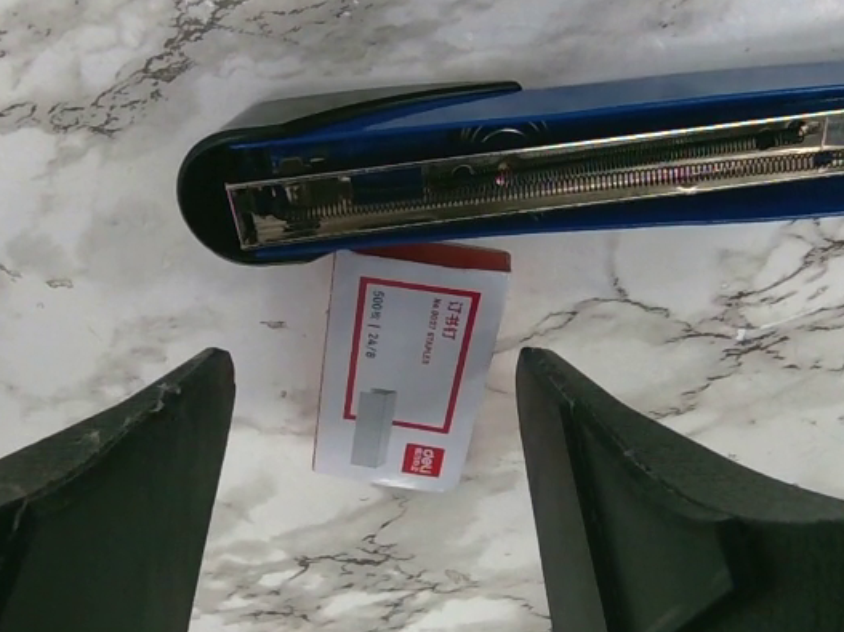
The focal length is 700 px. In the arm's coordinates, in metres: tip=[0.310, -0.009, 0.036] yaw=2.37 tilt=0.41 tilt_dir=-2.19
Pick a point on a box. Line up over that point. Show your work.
Box: at (417, 296)
Where the gripper would land: (380, 349)
Error right in the picture ~ 0.009 m
Error up in the picture ~ 0.014 m
Picture right, in the arm's axes = (cos(yaw), sin(yaw)) = (cos(2.37), sin(2.37)) = (-0.717, 0.697)
Picture up, in the arm's axes = (-sin(yaw), cos(yaw)) = (-0.697, -0.717)
Move = error right * picture right + error up * picture up = 0.009 * (-0.717, 0.697) + 0.014 * (-0.697, -0.717) = (-0.016, -0.004) m
New position = tip + move = (0.310, -0.009) + (-0.016, -0.004) = (0.294, -0.013) m
Length of the move = sqrt((-0.016)**2 + (-0.004)**2) = 0.016 m
Already lined up (within 0.02 m)? 0.016 < 0.02, so yes
